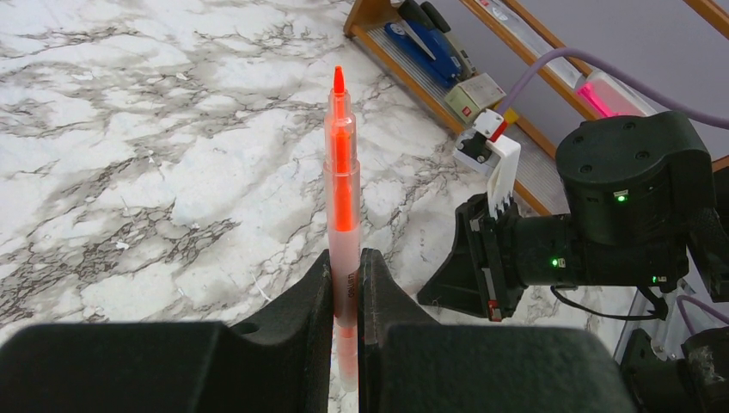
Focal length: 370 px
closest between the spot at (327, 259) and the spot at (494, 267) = the spot at (327, 259)
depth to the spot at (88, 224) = 11 in
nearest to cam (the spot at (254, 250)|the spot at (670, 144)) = the spot at (670, 144)
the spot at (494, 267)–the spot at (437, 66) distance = 17 in
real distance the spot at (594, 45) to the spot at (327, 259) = 27 in
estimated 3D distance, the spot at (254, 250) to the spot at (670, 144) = 12 in
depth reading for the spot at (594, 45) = 24 in
